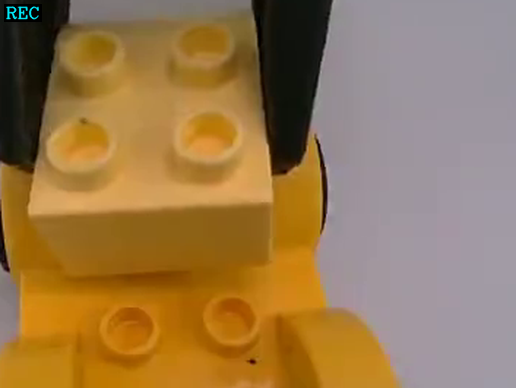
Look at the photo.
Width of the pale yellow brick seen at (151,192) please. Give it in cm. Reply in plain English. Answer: To fit around the pale yellow brick seen at (151,192), the fingers should spread 3.1 cm.
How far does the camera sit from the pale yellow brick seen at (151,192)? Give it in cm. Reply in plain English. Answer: Measured from the camera, the pale yellow brick seen at (151,192) is 7.7 cm away.
